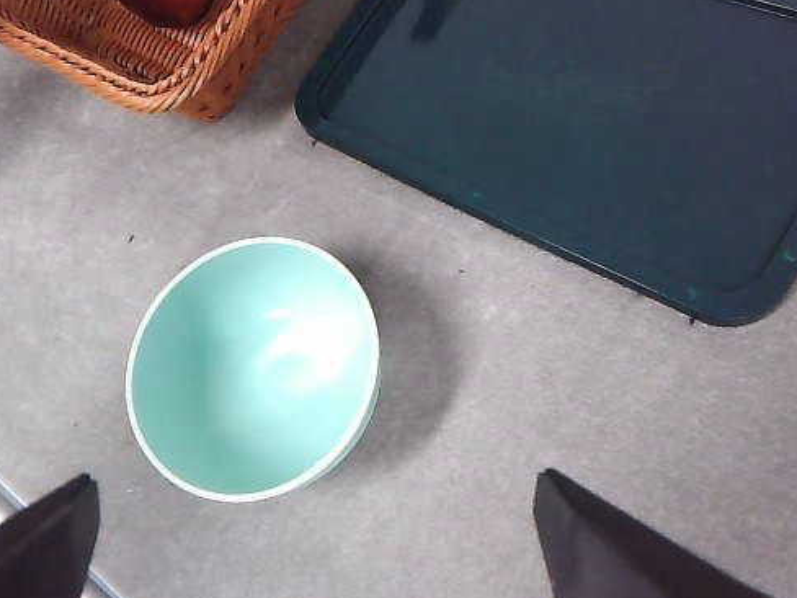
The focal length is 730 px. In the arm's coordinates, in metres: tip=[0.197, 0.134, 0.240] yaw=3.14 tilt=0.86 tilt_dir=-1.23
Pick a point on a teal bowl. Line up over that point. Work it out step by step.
Teal bowl: at (255, 370)
Where the gripper would land: (501, 593)
Offset right in the image ~ -0.111 m
Offset up in the image ~ 0.108 m
Image right, in the arm's axes = (cos(yaw), sin(yaw)) = (cos(3.14), sin(3.14)) = (-1.000, 0.002)
Image up, in the arm's axes = (-sin(yaw), cos(yaw)) = (-0.002, -1.000)
Move = offset right * image right + offset up * image up = -0.111 * (-1.000, 0.002) + 0.108 * (-0.002, -1.000) = (0.111, -0.108) m
Target = tip + move = (0.197, 0.134) + (0.111, -0.108) = (0.308, 0.026) m
Length of the move = sqrt(0.111**2 + (-0.108)**2) = 0.155 m
Lined up before moving (within 0.02 m)? 0.155 >= 0.02, so no
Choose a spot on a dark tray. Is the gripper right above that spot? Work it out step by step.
Dark tray: at (603, 100)
Where the gripper would land: (501, 593)
Offset right in the image ~ 0.073 m
Offset up in the image ~ 0.226 m
Image right, in the arm's axes = (cos(yaw), sin(yaw)) = (cos(3.14), sin(3.14)) = (-1.000, 0.002)
Image up, in the arm's axes = (-sin(yaw), cos(yaw)) = (-0.002, -1.000)
Move = offset right * image right + offset up * image up = 0.073 * (-1.000, 0.002) + 0.226 * (-0.002, -1.000) = (-0.073, -0.226) m
Target = tip + move = (0.197, 0.134) + (-0.073, -0.226) = (0.124, -0.092) m
Length of the move = sqrt((-0.073)**2 + (-0.226)**2) = 0.237 m
Lined up (within 0.02 m)? 0.237 >= 0.02, so no
